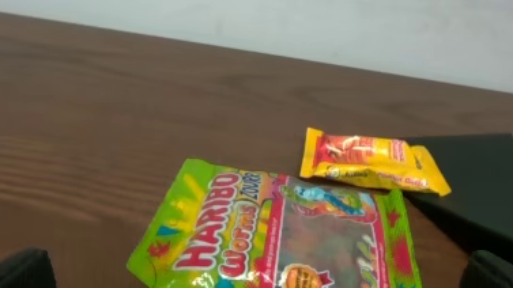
depth from camera for the small orange-yellow packet
Tell me briefly.
Answer: From where the picture was taken, the small orange-yellow packet is about 37.6 cm away.
I need the length of the small orange-yellow packet. Tell me briefly.
Answer: The actual length of the small orange-yellow packet is close to 12.0 cm.
